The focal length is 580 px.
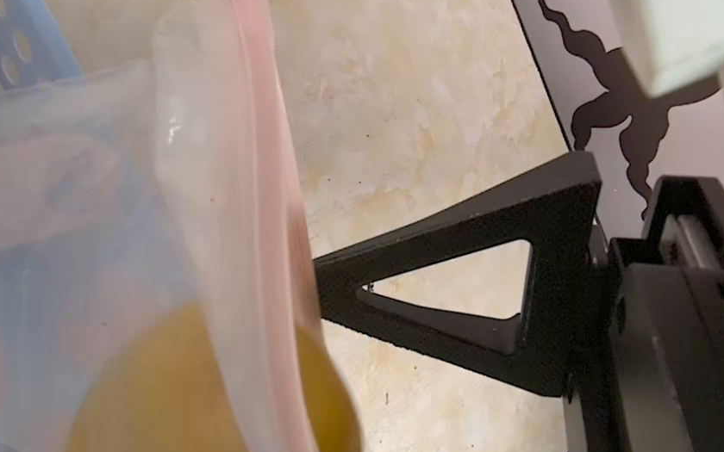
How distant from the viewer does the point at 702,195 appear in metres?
0.13

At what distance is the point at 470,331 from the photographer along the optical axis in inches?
6.37

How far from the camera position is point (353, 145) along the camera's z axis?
394mm

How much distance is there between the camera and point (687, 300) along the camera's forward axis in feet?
0.33

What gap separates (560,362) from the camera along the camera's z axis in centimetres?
15.7

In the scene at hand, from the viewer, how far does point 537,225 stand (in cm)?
13.9

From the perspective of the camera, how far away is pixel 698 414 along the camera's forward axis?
3.16 inches

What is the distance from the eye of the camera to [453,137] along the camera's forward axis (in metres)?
0.47

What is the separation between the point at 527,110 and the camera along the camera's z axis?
0.55 metres
